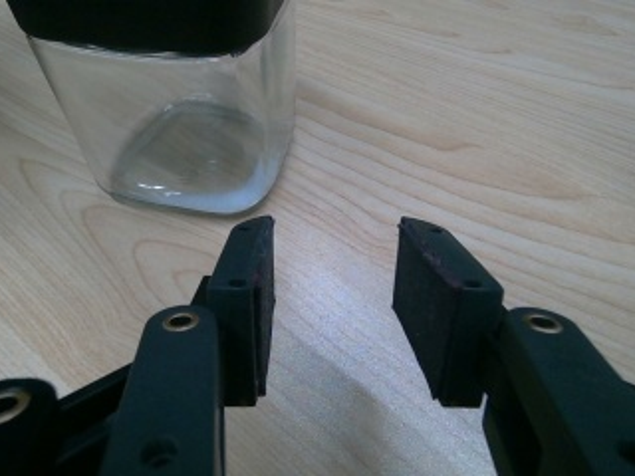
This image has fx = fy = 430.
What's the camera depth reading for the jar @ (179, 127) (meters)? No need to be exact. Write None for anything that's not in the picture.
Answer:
~0.13 meters.
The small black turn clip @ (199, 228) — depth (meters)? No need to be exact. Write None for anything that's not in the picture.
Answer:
None
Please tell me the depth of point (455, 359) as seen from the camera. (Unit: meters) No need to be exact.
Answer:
~0.08 meters.
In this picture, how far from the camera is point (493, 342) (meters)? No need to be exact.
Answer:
~0.07 meters.
